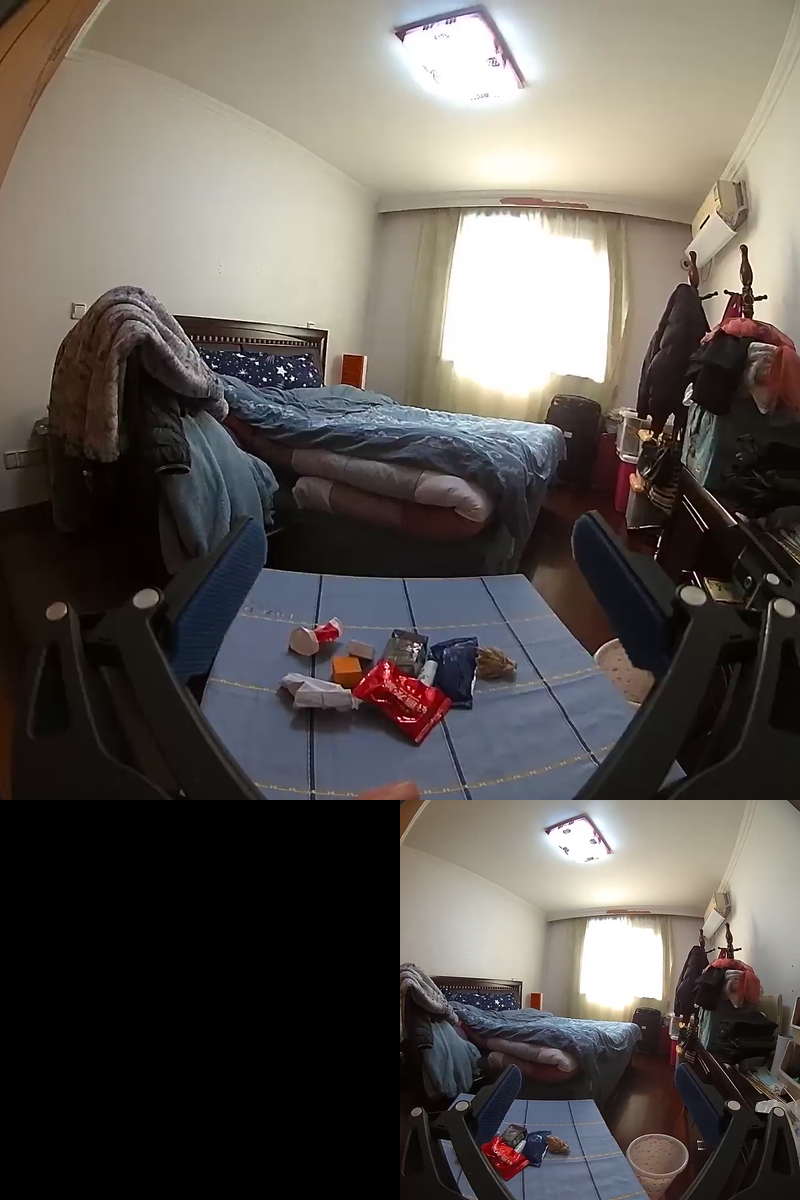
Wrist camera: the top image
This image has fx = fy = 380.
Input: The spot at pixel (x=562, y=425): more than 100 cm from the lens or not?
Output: Yes.
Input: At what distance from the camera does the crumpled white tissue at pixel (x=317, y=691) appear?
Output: 34.7 cm.
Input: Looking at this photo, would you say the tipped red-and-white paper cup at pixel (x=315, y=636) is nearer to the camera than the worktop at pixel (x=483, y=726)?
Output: No.
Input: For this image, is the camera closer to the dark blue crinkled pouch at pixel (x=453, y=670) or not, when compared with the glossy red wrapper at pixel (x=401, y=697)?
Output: No.
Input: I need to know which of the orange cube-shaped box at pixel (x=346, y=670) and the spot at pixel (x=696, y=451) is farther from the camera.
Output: The spot at pixel (x=696, y=451).
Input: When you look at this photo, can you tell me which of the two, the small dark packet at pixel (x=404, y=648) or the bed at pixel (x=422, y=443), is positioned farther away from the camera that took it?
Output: The bed.
